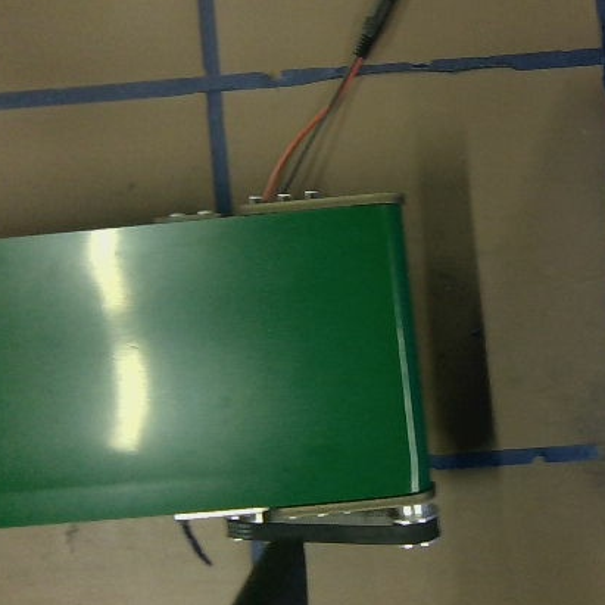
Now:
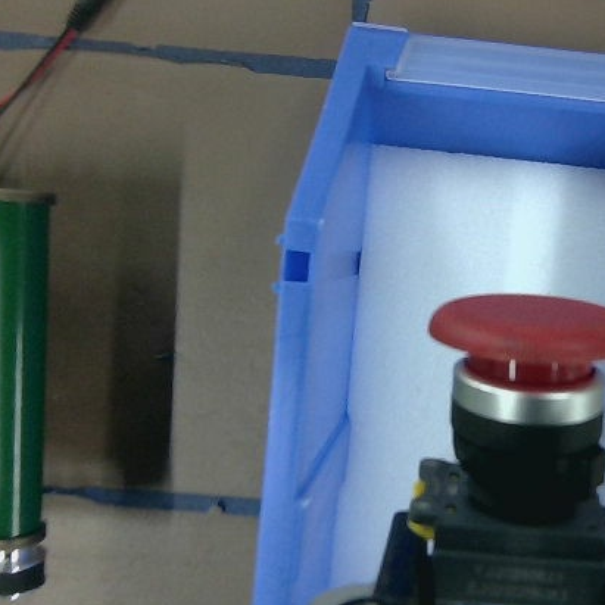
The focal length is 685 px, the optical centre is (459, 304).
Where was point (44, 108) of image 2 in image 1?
[342, 131]
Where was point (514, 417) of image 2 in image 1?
out of view
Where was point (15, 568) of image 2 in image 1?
[421, 520]
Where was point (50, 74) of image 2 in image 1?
[344, 101]
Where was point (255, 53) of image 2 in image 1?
[518, 54]
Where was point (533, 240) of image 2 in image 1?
out of view
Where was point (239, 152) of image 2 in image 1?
[516, 142]
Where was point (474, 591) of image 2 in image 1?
moved
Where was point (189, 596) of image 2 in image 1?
[522, 543]
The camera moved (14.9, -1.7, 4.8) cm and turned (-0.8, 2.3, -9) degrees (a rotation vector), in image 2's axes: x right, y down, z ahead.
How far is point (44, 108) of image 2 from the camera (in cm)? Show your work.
Match in image 1: (342, 131)
Lens distortion: small
Without the rotation = (342, 131) rotated by (0.8, -2.3, 9) degrees = (343, 101)
Disparity in x = 343 - 44 = 299 px
Pixels from centre = 343 - 459 = -116 px
Depth = (focal length * move right - pixels from centre * move ahead) / disparity = (685 * 14.9 - (-116) * 4.8) / 299 = (10206.5 - (-556.8)) / 299 = 10763.3 / 299 = 36.0 cm
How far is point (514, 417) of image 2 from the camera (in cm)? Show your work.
Match in image 1: out of view, so can't triangulate
Estimated depth: about 13.4 cm
